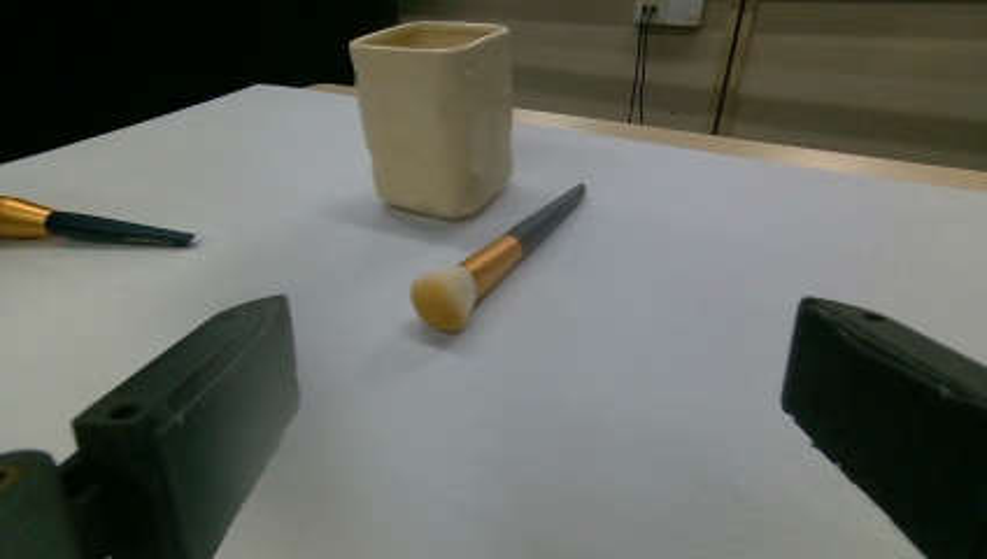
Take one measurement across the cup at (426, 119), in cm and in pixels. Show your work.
Actual size: about 9.5 cm
Endpoints: (361, 119), (510, 119)
Size in the image = 510 - 361 = 149 px
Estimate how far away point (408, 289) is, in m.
0.278
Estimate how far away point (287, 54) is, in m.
1.108
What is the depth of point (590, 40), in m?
1.443
